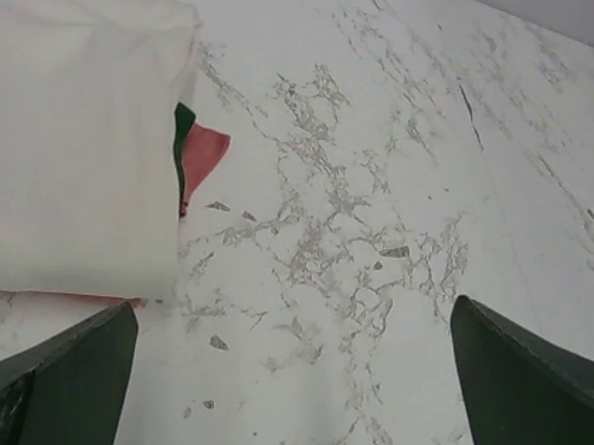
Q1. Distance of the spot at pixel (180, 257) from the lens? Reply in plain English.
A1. The spot at pixel (180, 257) has a depth from the camera of 12.4 inches.

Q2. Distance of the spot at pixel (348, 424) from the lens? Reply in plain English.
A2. The spot at pixel (348, 424) has a depth from the camera of 11.6 inches.

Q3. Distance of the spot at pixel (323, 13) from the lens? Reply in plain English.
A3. The spot at pixel (323, 13) has a depth from the camera of 20.8 inches.

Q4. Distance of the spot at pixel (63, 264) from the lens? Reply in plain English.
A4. The spot at pixel (63, 264) has a depth from the camera of 9.1 inches.

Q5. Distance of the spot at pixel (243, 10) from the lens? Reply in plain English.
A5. The spot at pixel (243, 10) has a depth from the camera of 18.9 inches.

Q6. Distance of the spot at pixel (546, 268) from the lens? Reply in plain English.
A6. The spot at pixel (546, 268) has a depth from the camera of 17.2 inches.

